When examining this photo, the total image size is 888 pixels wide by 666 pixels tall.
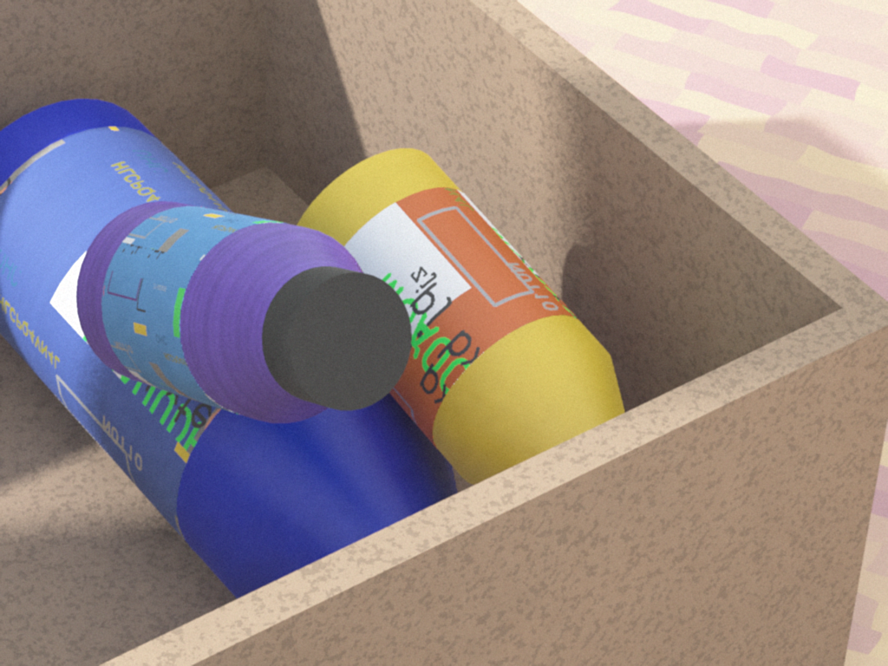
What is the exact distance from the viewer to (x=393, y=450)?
708mm

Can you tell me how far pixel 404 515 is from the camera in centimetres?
70.1

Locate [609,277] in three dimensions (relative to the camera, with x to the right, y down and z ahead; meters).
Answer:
(0.042, -0.014, 0.744)

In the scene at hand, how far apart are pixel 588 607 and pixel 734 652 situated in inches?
2.54

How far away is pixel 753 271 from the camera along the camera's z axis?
0.689m

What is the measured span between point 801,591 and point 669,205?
98 mm

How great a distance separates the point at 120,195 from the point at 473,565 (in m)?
0.193

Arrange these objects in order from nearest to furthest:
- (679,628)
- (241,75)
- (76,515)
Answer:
(679,628), (76,515), (241,75)

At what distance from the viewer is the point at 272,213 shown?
868 mm

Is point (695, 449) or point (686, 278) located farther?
point (686, 278)

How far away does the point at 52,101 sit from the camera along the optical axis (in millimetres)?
819

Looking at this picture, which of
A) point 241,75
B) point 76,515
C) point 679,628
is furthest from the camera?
point 241,75

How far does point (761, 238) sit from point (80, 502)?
0.671 ft

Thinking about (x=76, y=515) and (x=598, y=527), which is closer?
(x=598, y=527)

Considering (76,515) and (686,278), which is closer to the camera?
(686,278)

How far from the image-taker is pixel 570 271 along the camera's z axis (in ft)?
2.490

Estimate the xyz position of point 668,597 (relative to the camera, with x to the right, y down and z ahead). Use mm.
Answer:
(51, 60, 670)

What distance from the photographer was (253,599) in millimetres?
591

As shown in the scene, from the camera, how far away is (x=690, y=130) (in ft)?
2.985

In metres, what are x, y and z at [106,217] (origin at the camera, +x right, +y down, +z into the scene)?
(-0.087, -0.030, 0.760)

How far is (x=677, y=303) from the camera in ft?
2.367

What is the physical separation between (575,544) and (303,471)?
0.092 meters

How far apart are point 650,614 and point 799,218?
0.238m
